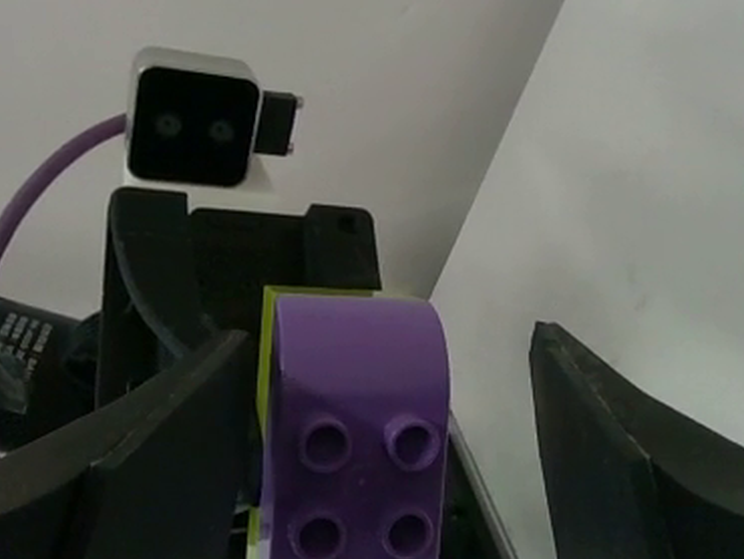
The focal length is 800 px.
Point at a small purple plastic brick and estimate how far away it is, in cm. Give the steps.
Position in the image: (356, 435)
Endpoints: (264, 454), (445, 465)
Apparent span = √((445 - 264)² + (465 - 454)²) = 181 px
Physical span ≈ 3.3 cm
Depth = focal length · physical span / apparent span = 800 · 3.3 / 181 = 14.6 cm
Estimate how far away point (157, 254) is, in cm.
22.9
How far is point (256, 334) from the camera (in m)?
0.246
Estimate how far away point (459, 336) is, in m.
0.622
